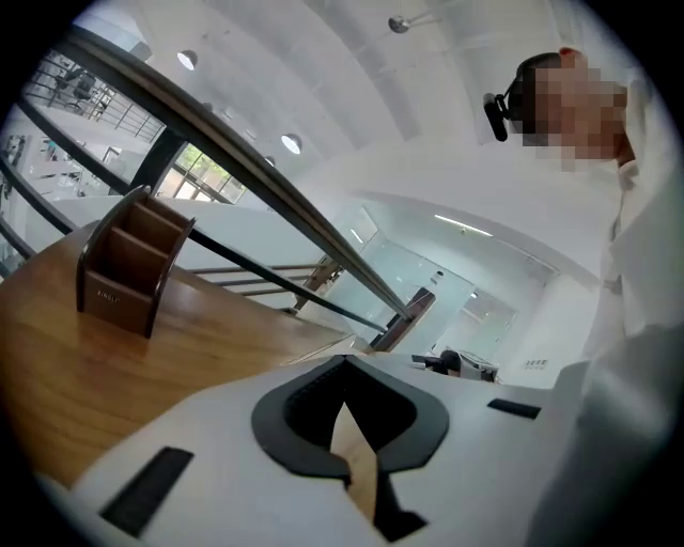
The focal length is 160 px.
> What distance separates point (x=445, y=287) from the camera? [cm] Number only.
292.5
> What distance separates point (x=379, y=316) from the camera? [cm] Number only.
335.6
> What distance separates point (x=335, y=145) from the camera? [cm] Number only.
376.0
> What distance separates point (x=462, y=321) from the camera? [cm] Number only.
475.0
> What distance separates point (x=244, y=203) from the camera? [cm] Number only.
567.0
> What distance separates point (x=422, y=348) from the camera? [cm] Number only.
273.4
